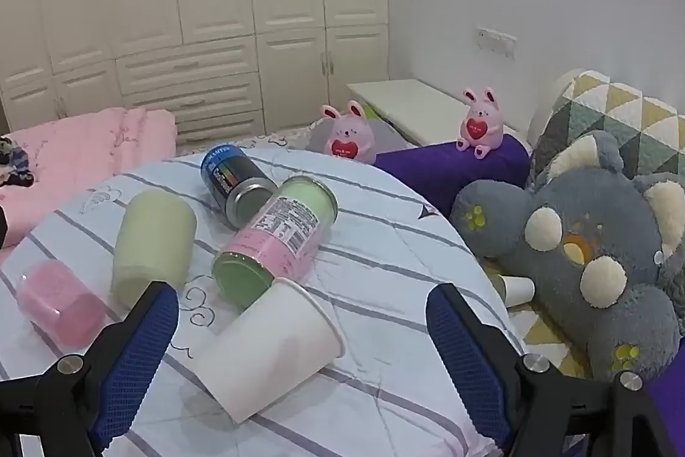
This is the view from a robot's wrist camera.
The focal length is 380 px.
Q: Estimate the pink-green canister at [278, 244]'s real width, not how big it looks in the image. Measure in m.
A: 0.063 meters
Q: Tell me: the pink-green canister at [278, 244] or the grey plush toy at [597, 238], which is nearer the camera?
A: the pink-green canister
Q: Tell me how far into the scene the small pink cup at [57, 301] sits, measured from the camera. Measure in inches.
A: 10.0 inches
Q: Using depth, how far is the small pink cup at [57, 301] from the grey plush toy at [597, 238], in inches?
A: 31.4 inches
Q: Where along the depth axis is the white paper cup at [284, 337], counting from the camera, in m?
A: 0.220 meters
